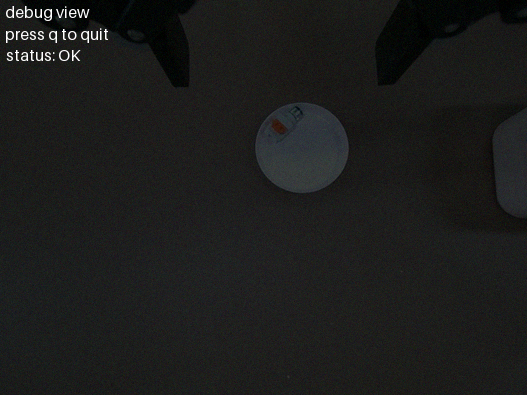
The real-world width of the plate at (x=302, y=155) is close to 18.6 cm.
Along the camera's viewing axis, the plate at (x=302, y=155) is 64.1 cm out.
